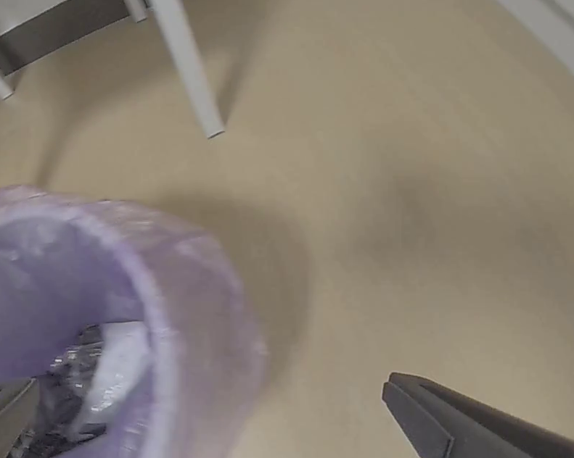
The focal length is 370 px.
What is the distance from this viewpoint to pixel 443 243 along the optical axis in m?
0.440

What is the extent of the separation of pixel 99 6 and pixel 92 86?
7.69 inches

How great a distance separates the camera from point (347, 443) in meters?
0.362

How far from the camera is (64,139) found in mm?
542

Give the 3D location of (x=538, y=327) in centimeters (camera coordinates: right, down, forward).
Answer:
(28.7, 11.3, 39.4)

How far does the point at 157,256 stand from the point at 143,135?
39.3cm

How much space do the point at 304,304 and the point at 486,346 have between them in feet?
0.675

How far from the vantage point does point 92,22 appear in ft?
2.085

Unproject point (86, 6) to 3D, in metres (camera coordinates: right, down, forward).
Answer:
(-0.386, -0.449, 0.601)

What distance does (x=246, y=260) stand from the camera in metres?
0.447

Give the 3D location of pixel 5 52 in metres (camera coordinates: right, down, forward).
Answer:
(-0.578, -0.371, 0.591)

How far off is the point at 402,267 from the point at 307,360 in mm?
148

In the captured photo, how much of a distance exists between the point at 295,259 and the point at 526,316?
273mm

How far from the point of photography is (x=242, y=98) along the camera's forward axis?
1.791 ft

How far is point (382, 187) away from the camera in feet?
1.551

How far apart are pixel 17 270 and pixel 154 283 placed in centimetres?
12.4

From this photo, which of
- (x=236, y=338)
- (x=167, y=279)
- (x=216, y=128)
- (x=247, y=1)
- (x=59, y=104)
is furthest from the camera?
(x=247, y=1)

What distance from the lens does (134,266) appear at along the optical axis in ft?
0.630

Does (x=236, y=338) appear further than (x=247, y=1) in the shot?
No

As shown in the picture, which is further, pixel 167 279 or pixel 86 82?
pixel 86 82

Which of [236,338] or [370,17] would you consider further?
[370,17]

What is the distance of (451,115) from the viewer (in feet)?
1.673

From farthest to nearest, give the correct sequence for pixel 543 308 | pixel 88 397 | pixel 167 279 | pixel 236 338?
pixel 543 308 > pixel 88 397 > pixel 236 338 > pixel 167 279
